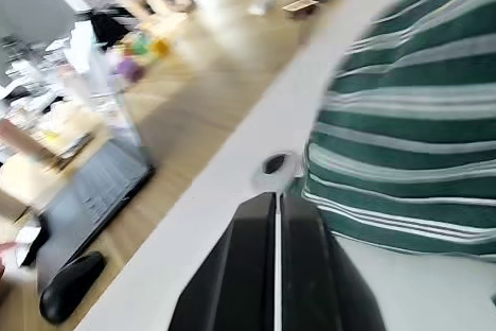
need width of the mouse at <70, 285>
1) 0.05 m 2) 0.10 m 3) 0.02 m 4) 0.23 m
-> 1
